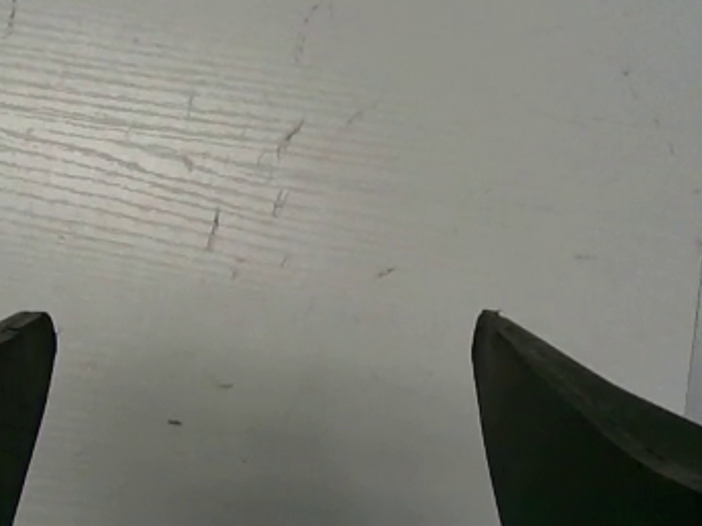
**Question:** Tell me how far into the scene the point at column 452, row 459 sits, measured from the camera.
1) 29.7 cm 2) 63.8 cm
**Answer:** 1) 29.7 cm

**Question:** Tell me how far into the scene the point at column 307, row 423 sits, measured from the camera.
1) 28.7 cm 2) 55.9 cm 3) 108.8 cm
**Answer:** 1) 28.7 cm

**Question:** Tell me how far into the scene the point at column 31, row 237 sits, measured from the camera.
1) 129.6 cm 2) 26.9 cm 3) 59.1 cm
**Answer:** 2) 26.9 cm

